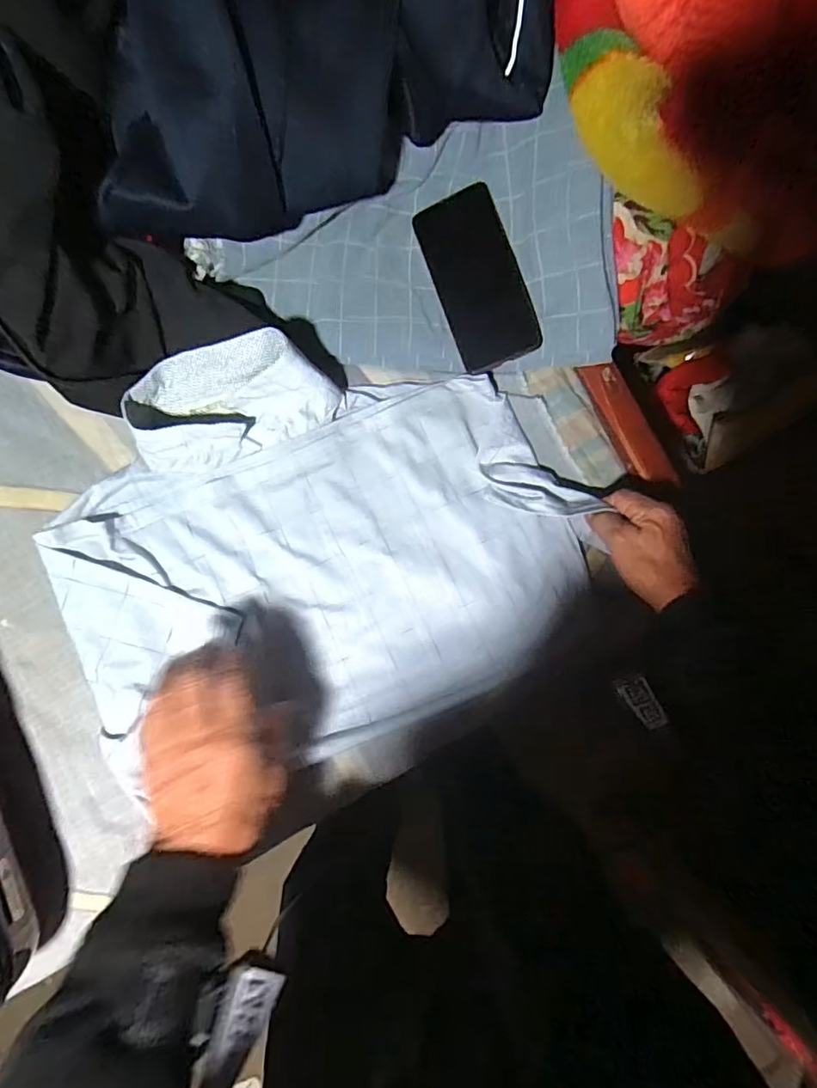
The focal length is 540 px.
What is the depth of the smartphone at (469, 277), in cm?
53.1
